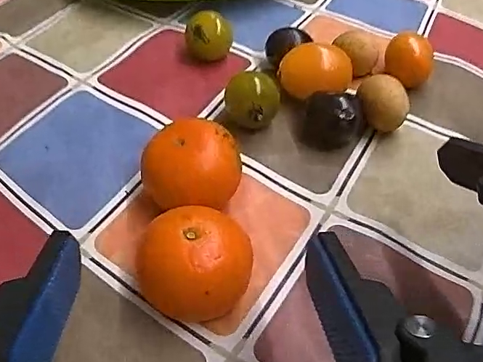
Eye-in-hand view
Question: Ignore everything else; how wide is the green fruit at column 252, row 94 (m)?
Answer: roughly 0.027m

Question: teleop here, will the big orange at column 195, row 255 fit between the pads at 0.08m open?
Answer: yes

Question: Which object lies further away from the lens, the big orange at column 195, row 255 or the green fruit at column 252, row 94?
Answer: the green fruit

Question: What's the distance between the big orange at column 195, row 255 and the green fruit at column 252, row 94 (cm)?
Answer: roughly 9.4cm

